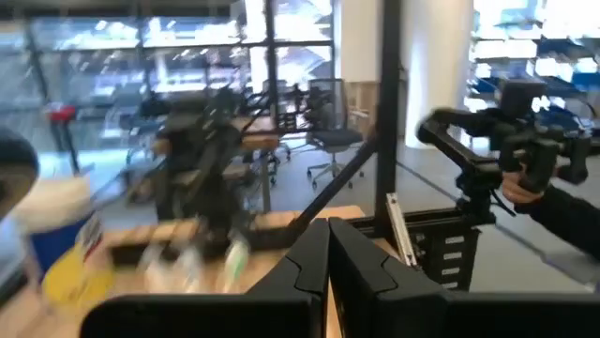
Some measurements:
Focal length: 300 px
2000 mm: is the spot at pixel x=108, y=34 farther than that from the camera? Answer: Yes.
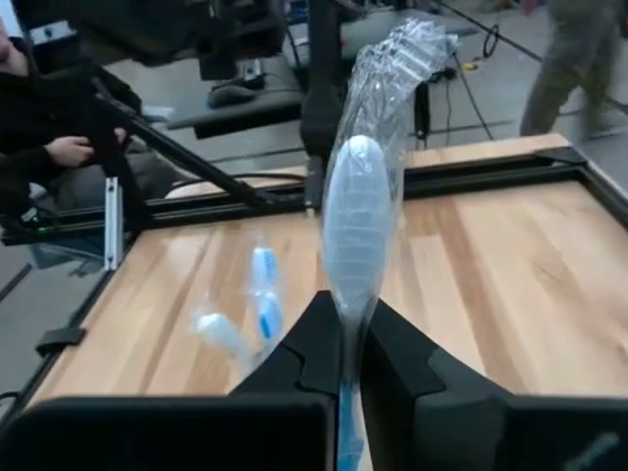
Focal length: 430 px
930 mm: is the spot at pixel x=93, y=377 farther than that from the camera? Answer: No.
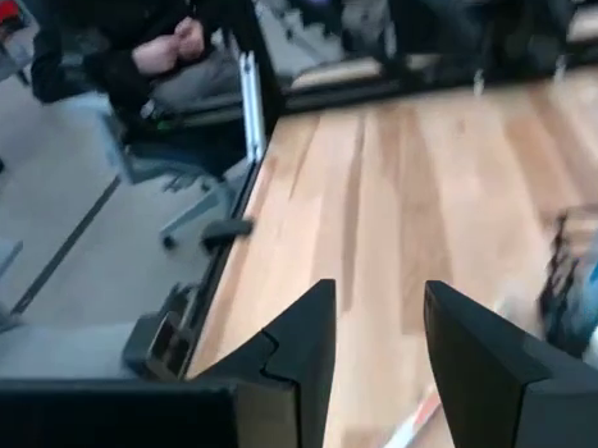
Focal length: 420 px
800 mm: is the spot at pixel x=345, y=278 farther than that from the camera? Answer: No.
